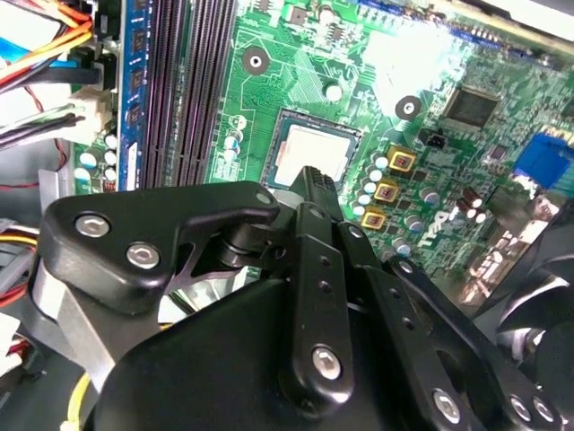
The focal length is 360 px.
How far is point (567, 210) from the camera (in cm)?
13.6
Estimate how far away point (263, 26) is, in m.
0.15
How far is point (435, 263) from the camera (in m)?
0.22
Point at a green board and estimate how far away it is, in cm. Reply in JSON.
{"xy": [383, 57], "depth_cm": 15.8}
